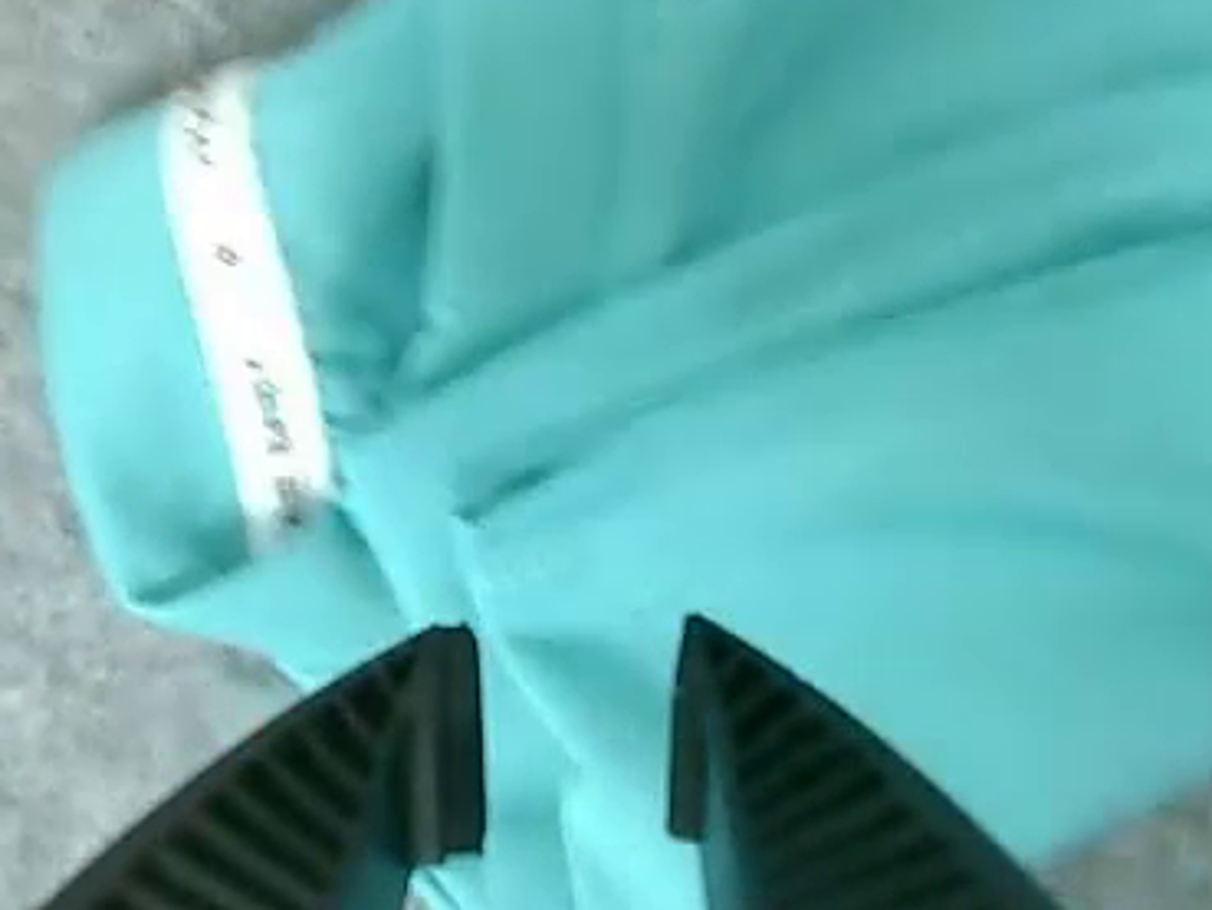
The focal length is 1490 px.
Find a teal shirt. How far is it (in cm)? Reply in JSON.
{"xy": [1006, 294], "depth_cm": 16.2}
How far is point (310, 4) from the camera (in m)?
0.169
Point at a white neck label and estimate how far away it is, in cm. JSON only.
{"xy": [254, 326], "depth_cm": 16.7}
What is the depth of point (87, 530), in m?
0.184
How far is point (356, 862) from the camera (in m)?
0.101
